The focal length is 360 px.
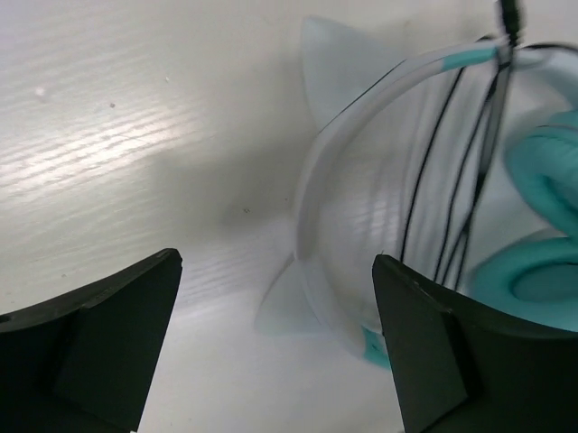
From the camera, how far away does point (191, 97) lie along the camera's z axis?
17.3 centimetres

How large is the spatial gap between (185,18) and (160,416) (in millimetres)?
223

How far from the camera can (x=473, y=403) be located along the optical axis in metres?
0.07

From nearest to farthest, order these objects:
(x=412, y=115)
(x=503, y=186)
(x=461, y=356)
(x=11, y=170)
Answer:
(x=461, y=356) < (x=11, y=170) < (x=412, y=115) < (x=503, y=186)

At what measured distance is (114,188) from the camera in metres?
0.18

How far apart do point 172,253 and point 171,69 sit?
89mm

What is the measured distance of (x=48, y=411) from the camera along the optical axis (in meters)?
0.07

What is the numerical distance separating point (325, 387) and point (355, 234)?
0.11 meters

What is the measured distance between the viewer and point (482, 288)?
0.21m

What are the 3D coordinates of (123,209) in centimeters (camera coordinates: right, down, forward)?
(-8.5, -0.5, 18.0)

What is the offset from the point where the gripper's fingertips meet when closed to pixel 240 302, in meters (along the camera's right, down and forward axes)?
(-0.022, 0.031, 0.056)

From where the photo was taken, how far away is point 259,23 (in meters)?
0.17

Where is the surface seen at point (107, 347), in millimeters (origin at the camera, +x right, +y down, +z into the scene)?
(-48, 34, 93)

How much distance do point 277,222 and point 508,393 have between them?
147mm

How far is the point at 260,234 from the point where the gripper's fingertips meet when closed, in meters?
0.05

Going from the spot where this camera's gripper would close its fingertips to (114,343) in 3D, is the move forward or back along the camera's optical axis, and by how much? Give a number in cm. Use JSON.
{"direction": "back", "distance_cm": 5.3}

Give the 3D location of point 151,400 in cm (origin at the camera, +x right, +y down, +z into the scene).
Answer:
(-8.3, 10.9, 21.2)

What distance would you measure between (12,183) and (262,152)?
121mm

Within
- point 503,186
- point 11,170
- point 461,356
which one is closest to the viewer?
point 461,356

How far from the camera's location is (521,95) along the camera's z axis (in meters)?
0.20

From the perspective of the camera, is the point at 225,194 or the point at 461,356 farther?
the point at 225,194

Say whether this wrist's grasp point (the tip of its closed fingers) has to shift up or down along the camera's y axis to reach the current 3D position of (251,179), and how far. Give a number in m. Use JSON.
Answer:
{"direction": "up", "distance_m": 0.038}

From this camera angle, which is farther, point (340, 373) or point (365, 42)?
point (340, 373)

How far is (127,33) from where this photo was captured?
161 mm

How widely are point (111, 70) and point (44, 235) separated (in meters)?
0.09

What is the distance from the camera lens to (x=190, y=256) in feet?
0.63

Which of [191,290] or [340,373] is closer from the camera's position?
[191,290]
